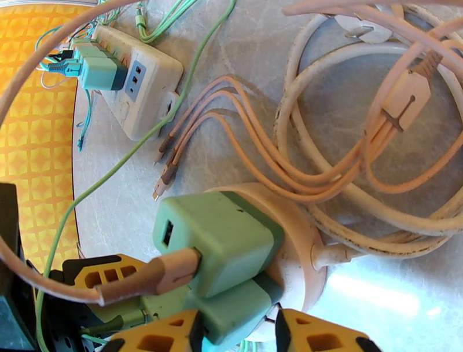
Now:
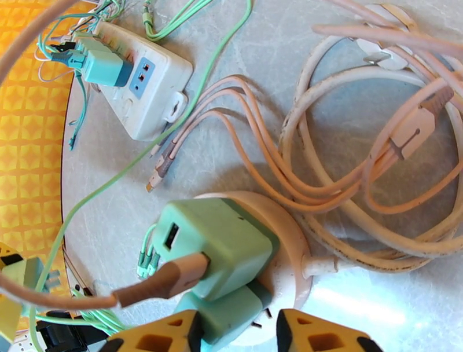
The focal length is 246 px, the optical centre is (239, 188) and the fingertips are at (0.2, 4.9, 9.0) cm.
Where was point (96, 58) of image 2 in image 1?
[90, 66]
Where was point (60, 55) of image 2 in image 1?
[57, 65]
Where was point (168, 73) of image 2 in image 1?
[159, 75]
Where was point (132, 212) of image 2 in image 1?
[137, 209]
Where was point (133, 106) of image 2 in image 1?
[129, 108]
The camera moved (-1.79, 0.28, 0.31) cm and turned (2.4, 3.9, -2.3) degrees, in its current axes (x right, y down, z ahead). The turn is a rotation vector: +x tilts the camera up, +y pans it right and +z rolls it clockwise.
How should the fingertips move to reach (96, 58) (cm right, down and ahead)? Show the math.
Match in image 1: (90, 66)
Lens distortion: too large to triangulate
Depth ~ 16.0 cm
Right of the camera ~ -12.5 cm
Down from the camera ~ -11.4 cm
Offset = (right, down, depth) - fingertips = (-12.5, -11.4, 16.0) - (0.2, 4.9, 9.0) = (-12.7, -16.3, 7.0) cm
Between the fingers? no
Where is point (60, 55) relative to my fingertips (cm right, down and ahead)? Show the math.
Match in image 1: (57, 65)
Lens distortion: too large to triangulate
Depth ~ 14.9 cm
Right of the camera ~ -16.8 cm
Down from the camera ~ -12.5 cm
Offset = (right, down, depth) - fingertips = (-16.8, -12.5, 14.9) - (0.2, 4.9, 9.0) = (-17.0, -17.4, 5.9) cm
Between the fingers? no
